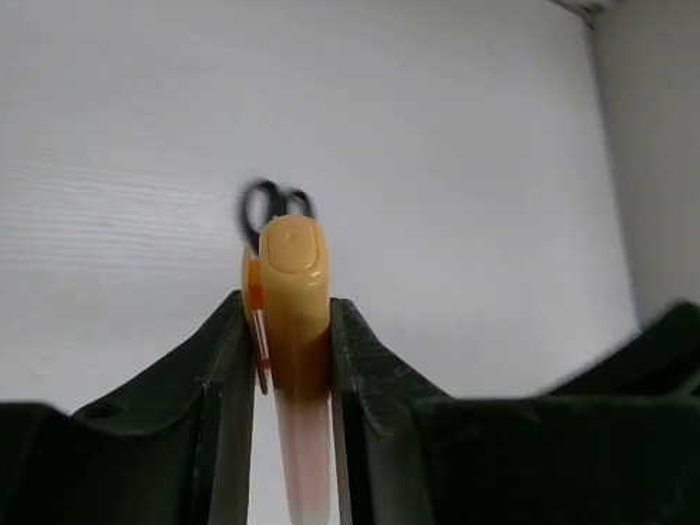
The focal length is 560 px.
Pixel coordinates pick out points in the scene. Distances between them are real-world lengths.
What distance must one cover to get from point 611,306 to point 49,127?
2.324 ft

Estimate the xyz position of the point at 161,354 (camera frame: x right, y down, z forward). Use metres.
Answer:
(-0.127, 0.062, 0.370)

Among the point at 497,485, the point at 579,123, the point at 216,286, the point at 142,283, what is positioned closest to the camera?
the point at 497,485

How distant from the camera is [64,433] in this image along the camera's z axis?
40 millimetres

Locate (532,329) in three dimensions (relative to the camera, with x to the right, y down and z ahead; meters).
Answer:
(0.207, 0.075, 0.646)

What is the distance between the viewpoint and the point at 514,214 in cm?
65.9

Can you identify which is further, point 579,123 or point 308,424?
point 579,123

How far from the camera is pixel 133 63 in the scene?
1.264 ft

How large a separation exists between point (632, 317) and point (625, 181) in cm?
22.8

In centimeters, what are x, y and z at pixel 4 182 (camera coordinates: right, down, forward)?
(-20.9, -4.8, 32.2)

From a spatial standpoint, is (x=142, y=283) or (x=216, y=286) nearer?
(x=142, y=283)

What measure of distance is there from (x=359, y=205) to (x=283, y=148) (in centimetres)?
8.9

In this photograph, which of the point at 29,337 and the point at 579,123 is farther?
the point at 579,123

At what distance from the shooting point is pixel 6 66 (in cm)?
33.1

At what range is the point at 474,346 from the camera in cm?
57.7

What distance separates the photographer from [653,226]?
86.4 centimetres

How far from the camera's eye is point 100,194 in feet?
1.174

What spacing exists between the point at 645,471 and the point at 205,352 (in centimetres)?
8.0

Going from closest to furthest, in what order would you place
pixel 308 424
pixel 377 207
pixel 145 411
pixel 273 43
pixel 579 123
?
pixel 145 411, pixel 308 424, pixel 273 43, pixel 377 207, pixel 579 123

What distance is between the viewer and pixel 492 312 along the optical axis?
0.604m

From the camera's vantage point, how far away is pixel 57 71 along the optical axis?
351 mm

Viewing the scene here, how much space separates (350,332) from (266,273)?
0.069 feet

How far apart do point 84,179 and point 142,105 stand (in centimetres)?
7.1
